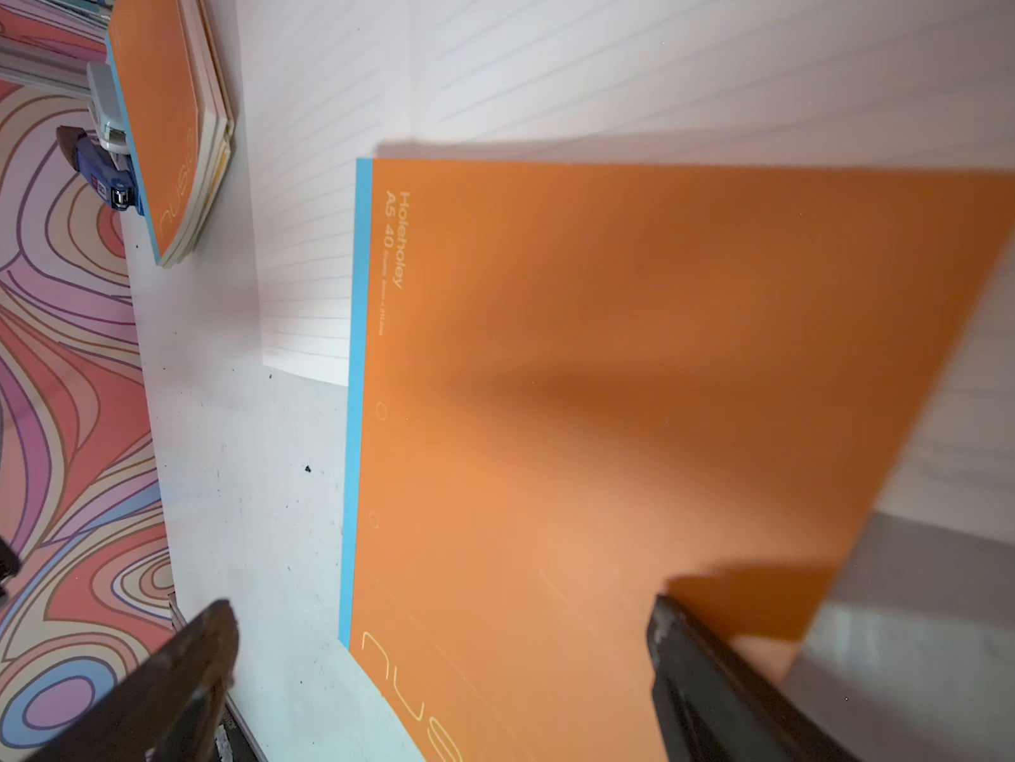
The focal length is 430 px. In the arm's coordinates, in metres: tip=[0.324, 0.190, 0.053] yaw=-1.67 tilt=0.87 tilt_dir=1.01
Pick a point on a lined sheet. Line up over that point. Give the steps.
Lined sheet: pixel (882, 83)
Going straight down, the gripper lands at: (550, 560)
Gap right in the picture ≈ 0.059 m
Gap up in the picture ≈ 0.097 m
Picture right, in the arm's axes = (cos(yaw), sin(yaw)) = (cos(-1.67), sin(-1.67)) = (-0.099, -0.995)
Picture up, in the arm's axes = (-sin(yaw), cos(yaw)) = (0.995, -0.099)
Move = gap right × picture right + gap up × picture up = 0.059 × (-0.099, -0.995) + 0.097 × (0.995, -0.099) = (0.091, -0.068) m
New position = tip + move = (0.324, 0.190) + (0.091, -0.068) = (0.415, 0.122) m
Distance to move = √(0.091² + (-0.068)²) = 0.114 m
Lined up already (within 0.02 m)? 0.114 ≥ 0.02, so no
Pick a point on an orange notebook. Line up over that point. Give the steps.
Orange notebook: pixel (650, 353)
Going straight down, the gripper lands at: (550, 560)
Gap right in the picture ≈ 0.025 m
Gap up in the picture ≈ 0.057 m
Picture right, in the arm's axes = (cos(yaw), sin(yaw)) = (cos(-1.67), sin(-1.67)) = (-0.099, -0.995)
Picture up, in the arm's axes = (-sin(yaw), cos(yaw)) = (0.995, -0.099)
Move = gap right × picture right + gap up × picture up = 0.025 × (-0.099, -0.995) + 0.057 × (0.995, -0.099) = (0.054, -0.031) m
New position = tip + move = (0.324, 0.190) + (0.054, -0.031) = (0.378, 0.159) m
Distance to move = √(0.054² + (-0.031)²) = 0.062 m
Lined up already (within 0.02 m)? 0.062 ≥ 0.02, so no
